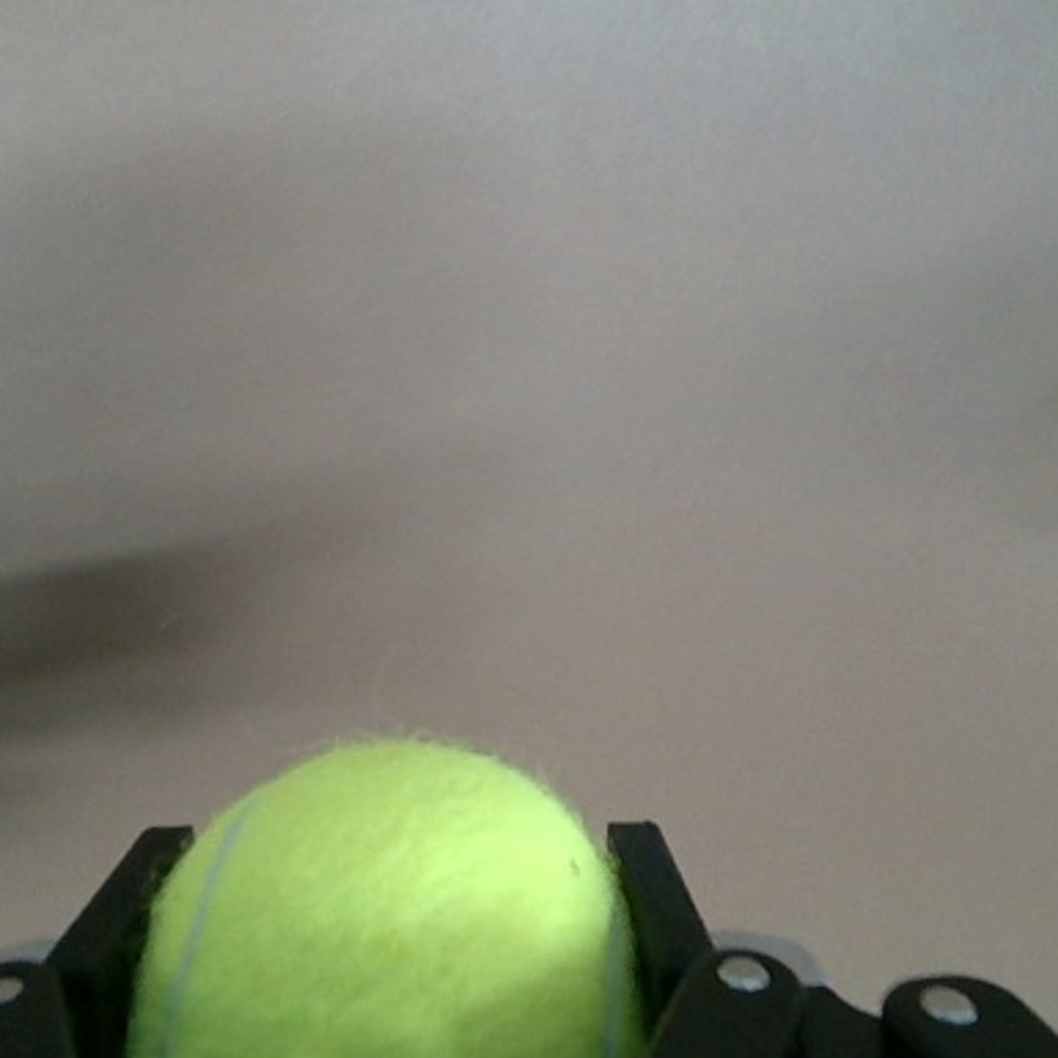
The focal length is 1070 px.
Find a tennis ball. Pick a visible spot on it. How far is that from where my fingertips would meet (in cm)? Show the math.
Where the fingertips would meet: at (400, 864), depth ≈ 16.4 cm
Tennis ball: at (383, 924), depth ≈ 10.9 cm
Forward = object depth - fingertip depth = 10.9 - 16.4 = -5.5 cm
Right of the fingertips ≈ 0.2 cm
Down from the fingertips ≈ -1.4 cm
Total distance = √(forward² + right² + down²) = √((-5.5)² + 0.2² + (-1.4)²) = 5.7 cm
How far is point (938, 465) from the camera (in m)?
0.405
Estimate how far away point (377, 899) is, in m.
0.111
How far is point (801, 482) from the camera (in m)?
0.402
